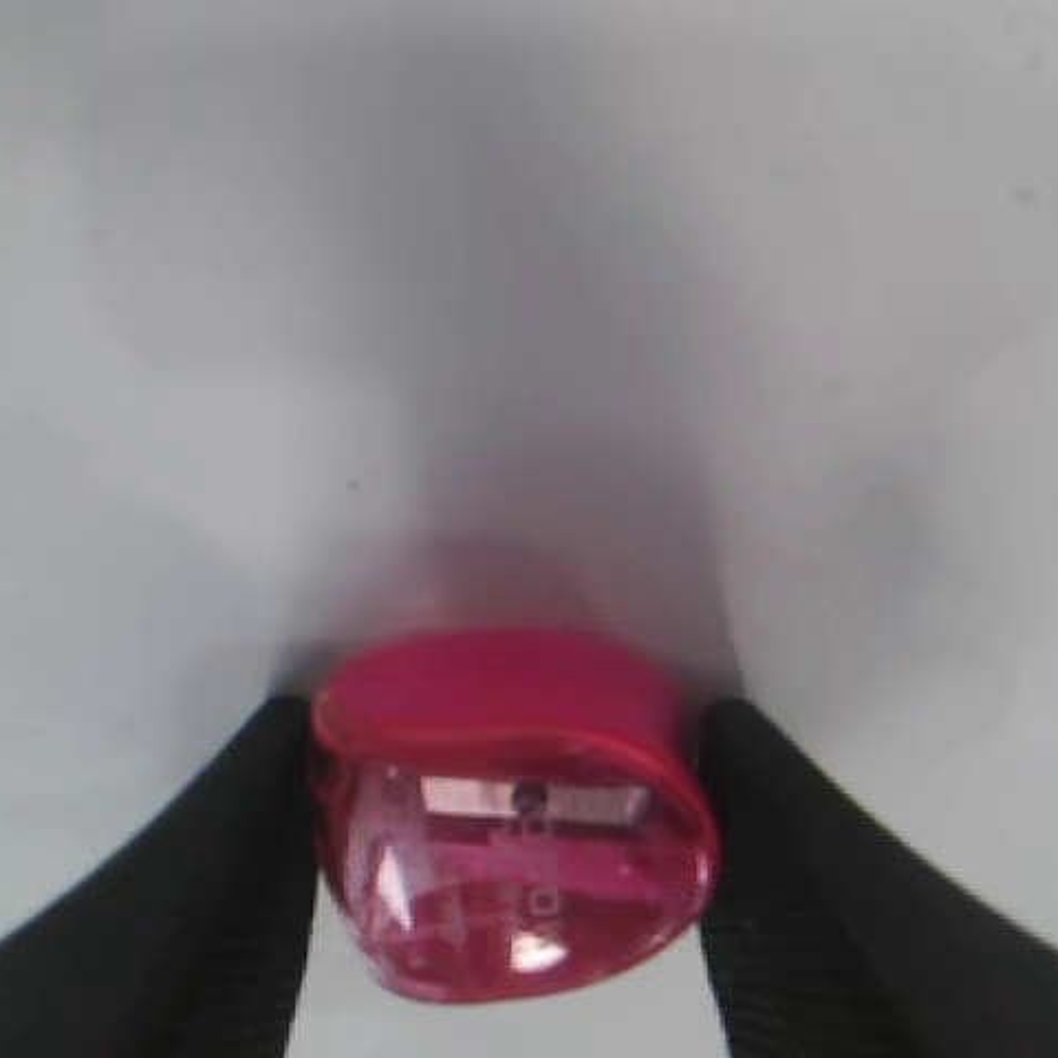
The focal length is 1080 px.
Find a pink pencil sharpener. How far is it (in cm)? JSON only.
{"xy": [519, 838], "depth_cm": 10.3}
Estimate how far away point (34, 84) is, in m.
0.089
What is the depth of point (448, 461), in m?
0.105
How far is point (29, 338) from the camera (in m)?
0.098
